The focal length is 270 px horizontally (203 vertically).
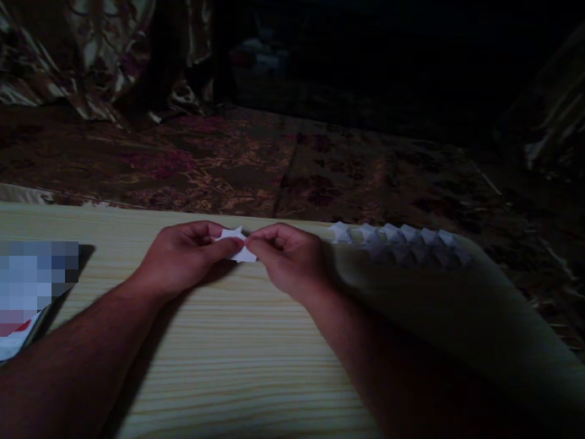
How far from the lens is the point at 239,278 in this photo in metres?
0.313

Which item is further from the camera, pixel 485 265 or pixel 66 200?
pixel 66 200

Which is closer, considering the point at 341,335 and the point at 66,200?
the point at 341,335

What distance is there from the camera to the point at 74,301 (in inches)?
10.01

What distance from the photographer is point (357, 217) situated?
2.540 feet

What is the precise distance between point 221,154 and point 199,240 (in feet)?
2.358

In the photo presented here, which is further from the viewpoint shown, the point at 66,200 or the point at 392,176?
the point at 392,176

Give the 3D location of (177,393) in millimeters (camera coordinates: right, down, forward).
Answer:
(-99, 200, 207)

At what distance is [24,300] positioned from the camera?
25.1 centimetres

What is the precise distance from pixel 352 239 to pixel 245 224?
168mm

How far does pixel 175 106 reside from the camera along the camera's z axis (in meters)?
1.082

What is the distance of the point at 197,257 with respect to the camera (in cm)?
24.8

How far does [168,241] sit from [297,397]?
0.742 ft

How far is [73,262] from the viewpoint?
297 millimetres

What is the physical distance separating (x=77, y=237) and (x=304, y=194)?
61.2cm

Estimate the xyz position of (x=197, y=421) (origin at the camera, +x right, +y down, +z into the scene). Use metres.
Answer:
(-0.076, 0.218, 0.194)

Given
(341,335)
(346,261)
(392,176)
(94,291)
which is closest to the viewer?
(341,335)

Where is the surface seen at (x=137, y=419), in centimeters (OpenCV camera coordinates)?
(-12.4, 21.2, 18.6)

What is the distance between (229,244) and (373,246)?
9.28 inches

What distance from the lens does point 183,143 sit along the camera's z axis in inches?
36.10

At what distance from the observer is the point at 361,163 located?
1.063m

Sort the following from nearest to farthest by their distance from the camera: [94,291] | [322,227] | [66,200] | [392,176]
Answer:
[94,291] < [322,227] < [66,200] < [392,176]

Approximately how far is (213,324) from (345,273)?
18.7 centimetres
